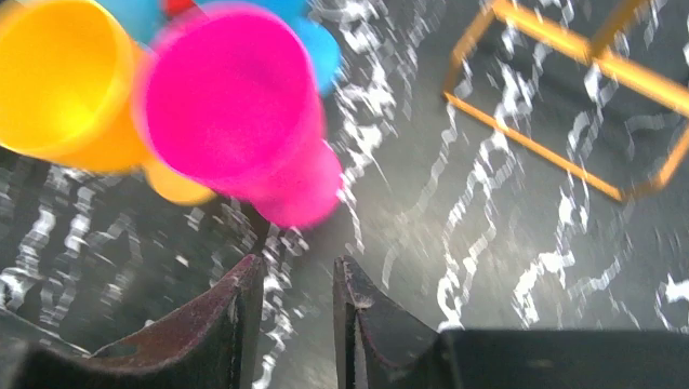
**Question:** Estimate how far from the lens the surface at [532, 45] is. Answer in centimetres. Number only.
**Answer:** 37.3

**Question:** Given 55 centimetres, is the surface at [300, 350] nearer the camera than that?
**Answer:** yes

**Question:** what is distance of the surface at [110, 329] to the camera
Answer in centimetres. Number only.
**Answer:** 35.8

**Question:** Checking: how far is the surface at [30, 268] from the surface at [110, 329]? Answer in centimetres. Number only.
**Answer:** 9.2

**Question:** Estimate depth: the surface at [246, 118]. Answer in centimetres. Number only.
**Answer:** 25.9

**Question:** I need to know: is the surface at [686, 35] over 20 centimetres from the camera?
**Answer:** yes

